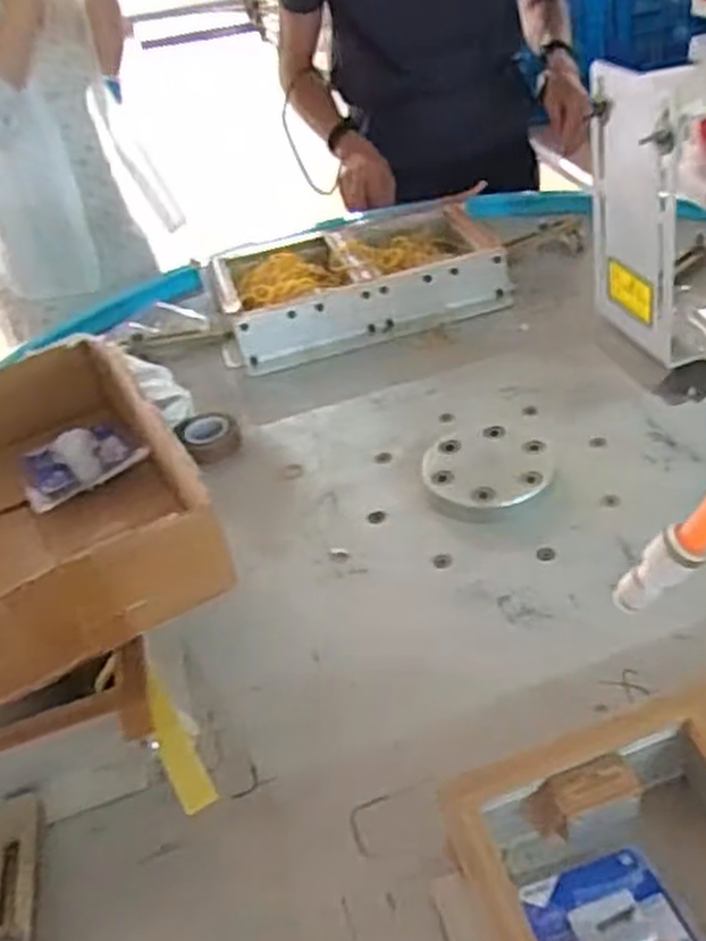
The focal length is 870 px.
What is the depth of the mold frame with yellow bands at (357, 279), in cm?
106.6
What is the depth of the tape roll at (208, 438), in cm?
87.1
